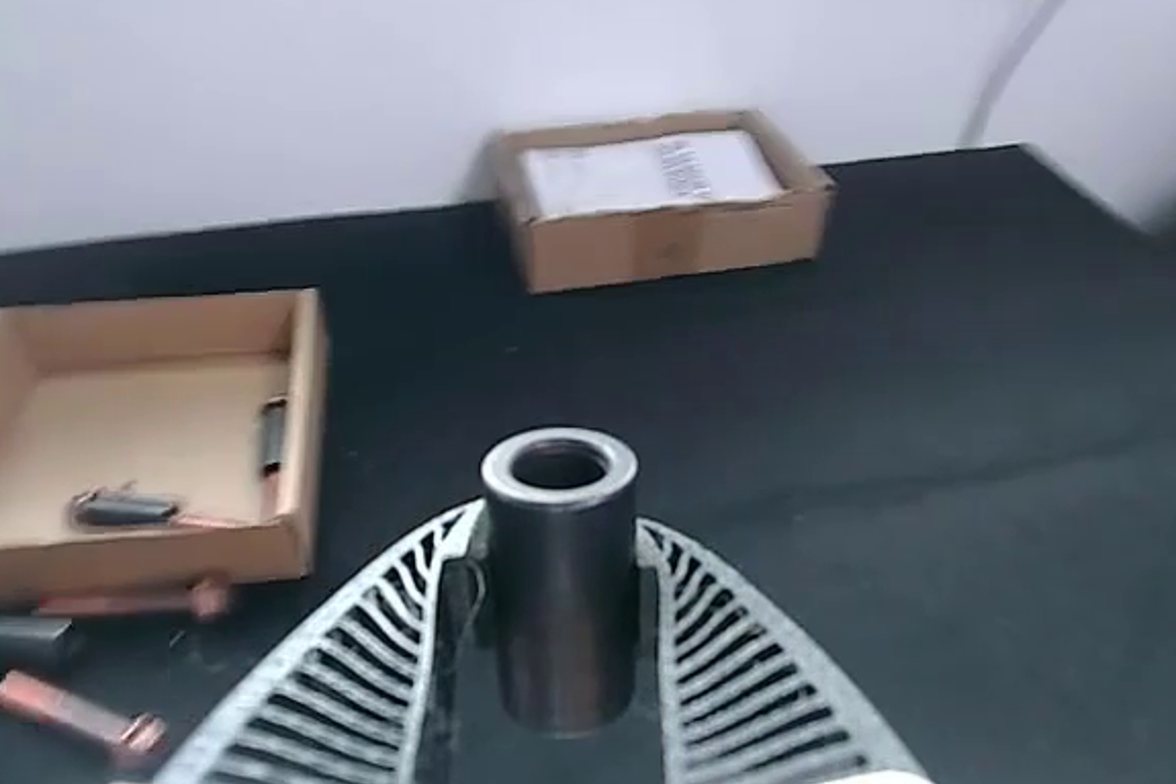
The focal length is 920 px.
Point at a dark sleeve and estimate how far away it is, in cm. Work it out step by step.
Position in the image: (557, 608)
Endpoints: (558, 428), (563, 735)
Apparent span = √((563 − 558)² + (735 − 428)²) = 307 px
Real span ≈ 4.2 cm
Distance = focal length × real span / apparent span = 920 × 4.2 / 307 = 12.6 cm
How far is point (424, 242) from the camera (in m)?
0.576
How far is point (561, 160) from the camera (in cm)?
57.6
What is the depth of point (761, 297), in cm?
54.1
